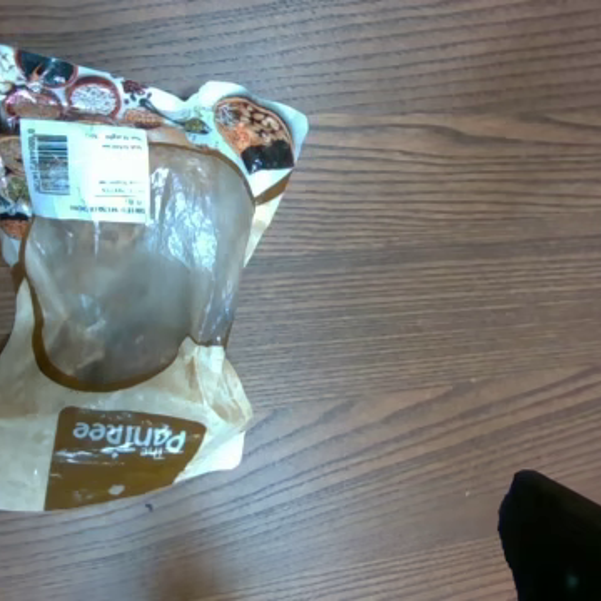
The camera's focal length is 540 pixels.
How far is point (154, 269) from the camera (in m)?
0.238
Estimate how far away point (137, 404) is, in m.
0.252
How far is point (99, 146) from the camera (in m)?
0.213
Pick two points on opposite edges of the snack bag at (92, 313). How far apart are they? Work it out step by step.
Actual size ≈ 20.8 cm
Opposite edges: (60, 508), (132, 80)
Apparent size = √((132 - 60)² + (508 - 80)²) = 434 px
